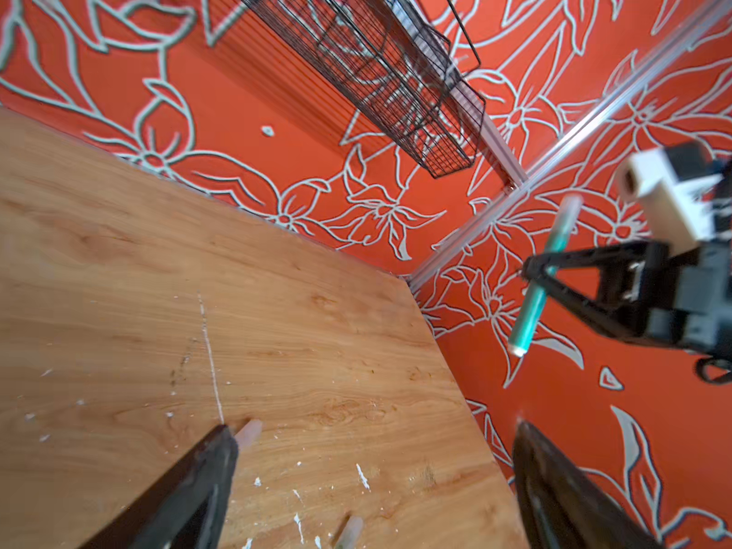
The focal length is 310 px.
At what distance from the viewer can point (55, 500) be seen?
0.210m

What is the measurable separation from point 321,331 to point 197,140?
0.339m

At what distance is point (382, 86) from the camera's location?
0.498 metres

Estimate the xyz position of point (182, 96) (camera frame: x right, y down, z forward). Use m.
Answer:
(-0.257, -0.234, 0.427)

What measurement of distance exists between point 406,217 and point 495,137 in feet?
0.824

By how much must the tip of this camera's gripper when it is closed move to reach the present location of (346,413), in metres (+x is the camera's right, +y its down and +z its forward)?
(-0.026, 0.130, 0.333)

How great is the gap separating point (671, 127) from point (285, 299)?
32.80 inches

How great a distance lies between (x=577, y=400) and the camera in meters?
0.629

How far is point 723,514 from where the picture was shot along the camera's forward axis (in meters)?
0.479

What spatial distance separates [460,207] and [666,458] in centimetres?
59.5

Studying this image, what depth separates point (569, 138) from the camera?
0.731m

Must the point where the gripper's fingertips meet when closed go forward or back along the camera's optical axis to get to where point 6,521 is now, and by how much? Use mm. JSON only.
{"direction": "forward", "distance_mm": 97}

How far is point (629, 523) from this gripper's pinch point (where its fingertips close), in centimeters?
6.3

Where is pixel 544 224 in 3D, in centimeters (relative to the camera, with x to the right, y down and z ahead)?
(43.6, -11.4, 74.4)

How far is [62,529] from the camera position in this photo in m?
0.205

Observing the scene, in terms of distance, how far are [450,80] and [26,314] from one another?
1.942ft

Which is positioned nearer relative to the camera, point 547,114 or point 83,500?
point 83,500

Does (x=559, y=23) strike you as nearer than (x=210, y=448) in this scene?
No

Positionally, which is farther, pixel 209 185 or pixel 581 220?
pixel 581 220

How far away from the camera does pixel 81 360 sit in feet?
0.861

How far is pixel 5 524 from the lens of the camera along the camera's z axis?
0.629ft

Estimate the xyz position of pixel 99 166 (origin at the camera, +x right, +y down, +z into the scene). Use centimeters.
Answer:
(-34.1, -13.0, 39.3)

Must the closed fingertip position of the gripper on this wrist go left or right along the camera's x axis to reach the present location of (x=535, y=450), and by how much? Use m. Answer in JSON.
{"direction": "right", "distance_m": 0.049}

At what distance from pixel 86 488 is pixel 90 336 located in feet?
0.378

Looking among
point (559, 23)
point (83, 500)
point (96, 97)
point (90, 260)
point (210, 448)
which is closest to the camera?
point (210, 448)

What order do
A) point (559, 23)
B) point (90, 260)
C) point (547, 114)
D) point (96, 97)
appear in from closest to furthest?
point (90, 260) < point (96, 97) < point (559, 23) < point (547, 114)

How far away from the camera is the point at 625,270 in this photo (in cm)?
22.7
